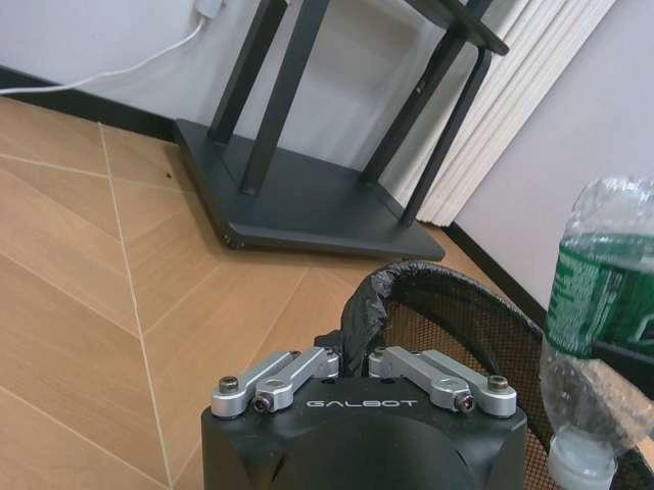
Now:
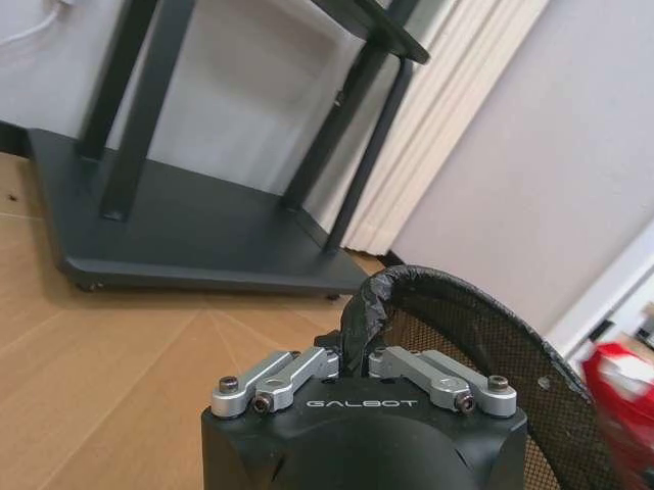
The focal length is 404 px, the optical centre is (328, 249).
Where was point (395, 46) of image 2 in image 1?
[474, 37]
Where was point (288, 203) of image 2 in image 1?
[367, 179]
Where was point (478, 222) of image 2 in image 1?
[542, 197]
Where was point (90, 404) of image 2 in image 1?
[254, 328]
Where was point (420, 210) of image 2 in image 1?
[485, 185]
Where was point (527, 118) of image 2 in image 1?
[599, 99]
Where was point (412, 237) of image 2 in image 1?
[476, 210]
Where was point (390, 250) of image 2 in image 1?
[454, 222]
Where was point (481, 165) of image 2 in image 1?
[548, 144]
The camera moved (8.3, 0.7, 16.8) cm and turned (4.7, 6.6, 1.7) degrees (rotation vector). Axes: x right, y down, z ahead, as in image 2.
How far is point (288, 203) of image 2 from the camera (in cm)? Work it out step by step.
Same point in image 1: (367, 179)
Lens distortion: small
Corrected for the turn = (367, 179) rotated by (-4.7, -6.6, -1.7) degrees = (319, 213)
Parallax in x = 319 - 288 = 31 px
Pixels from centre = 319 - 328 = -9 px
Depth = (focal length · move right - pixels from centre · move ahead) / parallax = (404 · 8.3 - (-9) · 16.8) / 31 = (3353.2 - (-151.2)) / 31 = 3504.4 / 31 = 113.0 cm
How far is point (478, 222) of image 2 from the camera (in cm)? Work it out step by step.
Same point in image 1: (542, 197)
Lens distortion: small
Corrected for the turn = (542, 197) rotated by (-4.7, -6.6, -1.7) degrees = (483, 227)
Parallax in x = 483 - 478 = 5 px, too small to triangulate
Depth ≈ 126.5 cm
